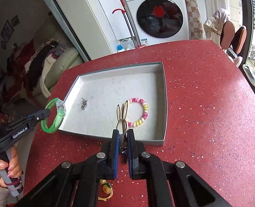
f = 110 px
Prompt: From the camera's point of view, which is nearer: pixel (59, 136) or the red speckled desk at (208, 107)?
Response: The red speckled desk at (208, 107)

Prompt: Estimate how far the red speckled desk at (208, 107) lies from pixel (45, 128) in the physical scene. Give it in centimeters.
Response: 34.4 centimeters

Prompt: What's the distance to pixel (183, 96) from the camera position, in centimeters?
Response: 24.3 centimeters

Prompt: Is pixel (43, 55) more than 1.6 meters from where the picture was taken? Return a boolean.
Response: False

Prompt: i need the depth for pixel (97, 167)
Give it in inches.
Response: 2.4 inches

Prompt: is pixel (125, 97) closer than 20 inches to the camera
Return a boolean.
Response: True

